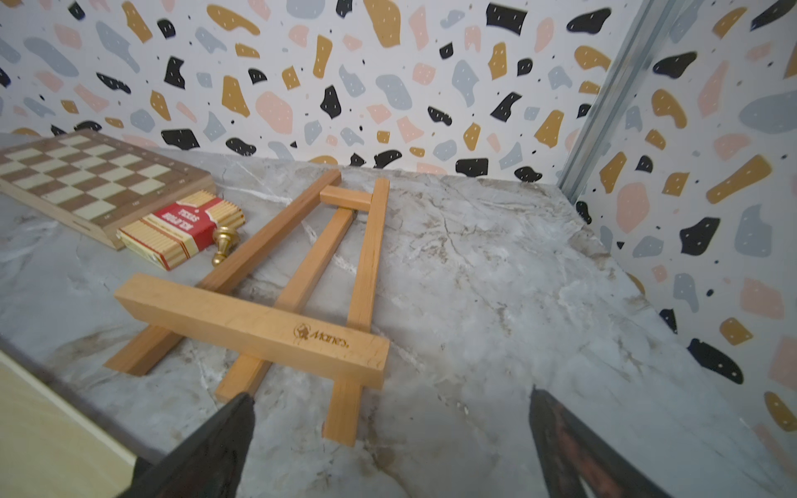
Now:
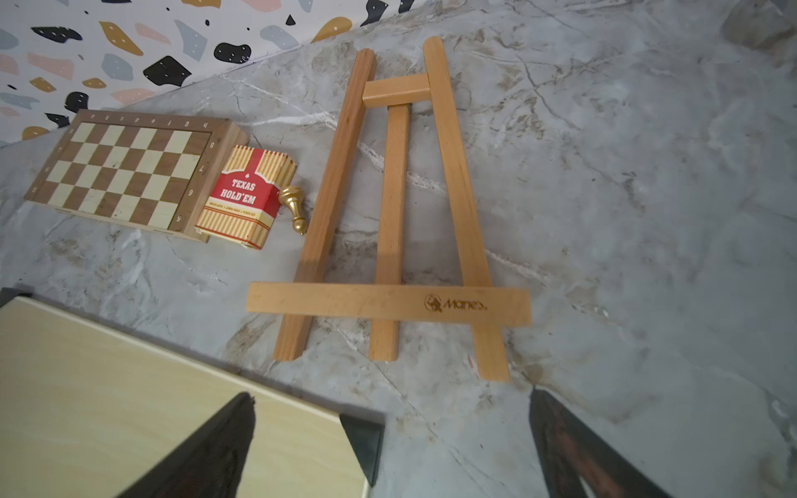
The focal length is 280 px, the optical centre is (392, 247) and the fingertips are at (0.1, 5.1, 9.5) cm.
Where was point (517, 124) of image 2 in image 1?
[429, 249]
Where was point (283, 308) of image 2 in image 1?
[153, 301]
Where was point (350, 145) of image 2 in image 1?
[295, 218]
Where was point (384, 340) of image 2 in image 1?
[240, 376]
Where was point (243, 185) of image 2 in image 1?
[188, 215]
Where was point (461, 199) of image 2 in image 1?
[365, 275]
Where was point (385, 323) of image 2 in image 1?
[251, 359]
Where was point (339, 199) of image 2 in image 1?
[265, 250]
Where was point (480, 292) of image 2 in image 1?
[348, 332]
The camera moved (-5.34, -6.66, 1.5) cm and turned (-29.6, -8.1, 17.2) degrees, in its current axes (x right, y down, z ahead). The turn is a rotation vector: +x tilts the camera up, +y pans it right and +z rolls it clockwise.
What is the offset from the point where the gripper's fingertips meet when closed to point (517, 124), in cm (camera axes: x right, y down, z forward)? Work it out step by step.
In image 1: (429, 249)
Lens distortion: small
Corrected for the turn = (429, 249) rotated by (29.6, 8.1, -17.2) degrees = (454, 69)
Parallax in x = 454 - 517 = -63 px
Pixels from centre = 454 - 392 = 62 px
Depth = (focal length · move right - pixels from centre · move ahead) / parallax = (280 · (-5.34) - 62 · 1.5) / (-63) = (-1495.2 - 93) / (-63) = -1588.2 / (-63) = 25.2 cm
Right of the camera ≈ 11.2 cm
Down from the camera ≈ -10.3 cm
Offset = (right, down, depth) - fingertips = (11.2, -10.3, 25.2) - (0.1, 5.1, 9.5) = (11.1, -15.4, 15.7) cm
Between the fingers? no
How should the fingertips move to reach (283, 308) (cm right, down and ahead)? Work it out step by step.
In image 1: (153, 301)
Lens distortion: small
Corrected for the turn = (153, 301) rotated by (29.6, 8.1, -17.2) degrees = (221, 213)
Parallax in y = 213 - 308 = -95 px
Pixels from centre = 213 - 247 = -34 px
Depth = (focal length · move down - pixels from centre · move ahead) / parallax = (280 · (-6.66) - (-34) · 1.5) / (-95) = (-1864.8 - (-51)) / (-95) = -1813.8 / (-95) = 19.1 cm
Right of the camera ≈ -7.5 cm
Down from the camera ≈ 3.9 cm
Offset = (right, down, depth) - fingertips = (-7.5, 3.9, 19.1) - (0.1, 5.1, 9.5) = (-7.6, -1.2, 9.6) cm
Between the fingers? no
